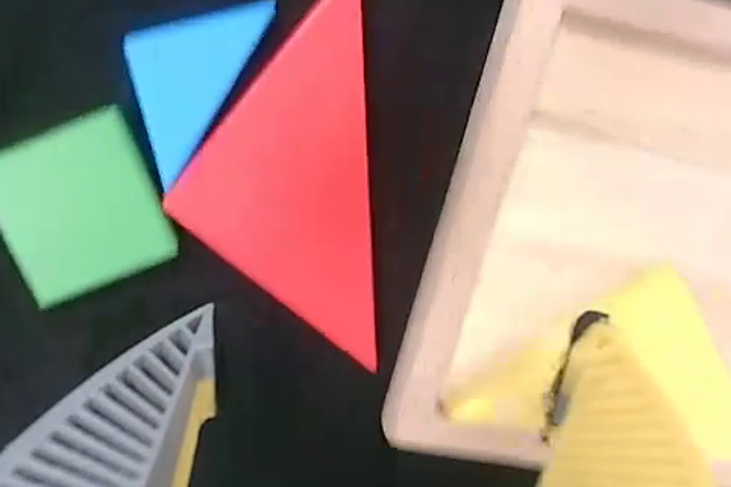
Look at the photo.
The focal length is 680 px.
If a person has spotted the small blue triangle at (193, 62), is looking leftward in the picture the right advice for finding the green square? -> yes
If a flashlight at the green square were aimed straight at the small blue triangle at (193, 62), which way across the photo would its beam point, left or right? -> right
